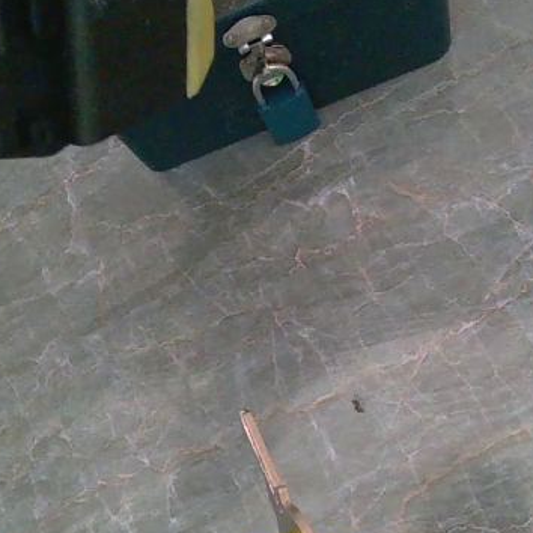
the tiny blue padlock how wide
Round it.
1 inch.
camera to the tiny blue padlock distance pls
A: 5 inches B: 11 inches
B
